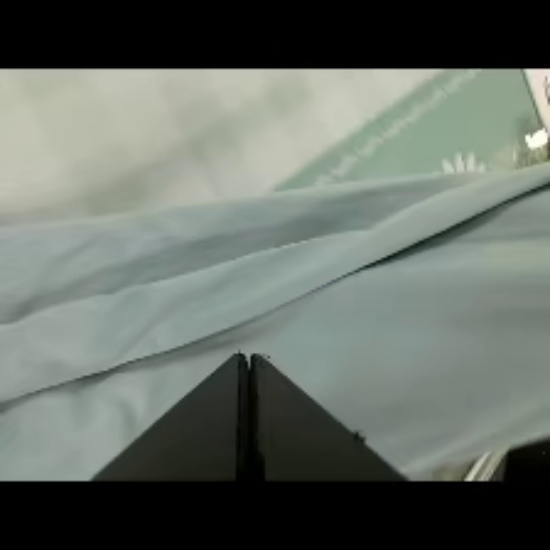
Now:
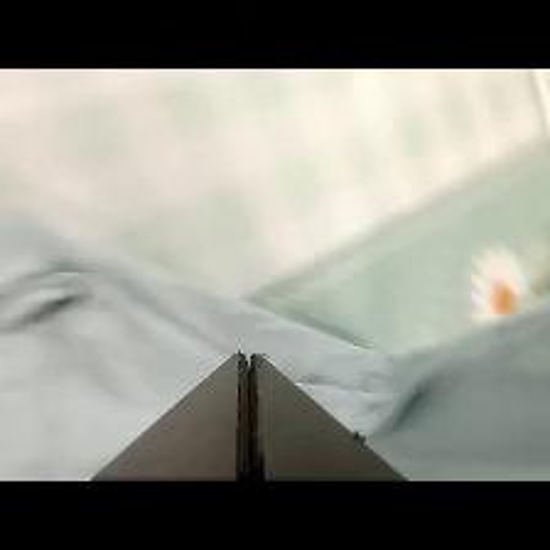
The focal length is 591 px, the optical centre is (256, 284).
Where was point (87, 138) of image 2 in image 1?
out of view
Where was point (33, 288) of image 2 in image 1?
out of view
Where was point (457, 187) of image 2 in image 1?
[407, 104]
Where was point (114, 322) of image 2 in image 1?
out of view
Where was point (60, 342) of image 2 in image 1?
out of view
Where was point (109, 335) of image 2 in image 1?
out of view
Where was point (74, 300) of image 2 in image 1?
out of view
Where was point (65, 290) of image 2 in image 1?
out of view
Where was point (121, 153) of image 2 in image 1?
out of view
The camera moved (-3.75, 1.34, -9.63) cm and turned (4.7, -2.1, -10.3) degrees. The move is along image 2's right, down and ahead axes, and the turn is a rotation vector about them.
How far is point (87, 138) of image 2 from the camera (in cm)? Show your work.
In image 1: out of view, so can't triangulate
Depth by eye ≈ 37.9 cm
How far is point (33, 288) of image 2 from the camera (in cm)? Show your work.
In image 1: out of view, so can't triangulate
Depth by eye ≈ 36.2 cm
